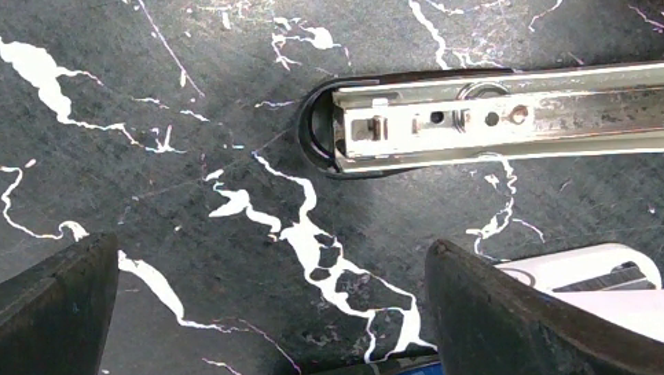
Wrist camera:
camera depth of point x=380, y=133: 6.3 inches
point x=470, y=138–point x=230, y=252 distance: 3.2 inches
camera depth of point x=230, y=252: 7.4 inches
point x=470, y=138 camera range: 6.3 inches
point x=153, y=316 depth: 7.5 inches
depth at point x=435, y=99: 6.3 inches
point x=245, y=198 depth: 7.3 inches
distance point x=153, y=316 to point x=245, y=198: 2.0 inches
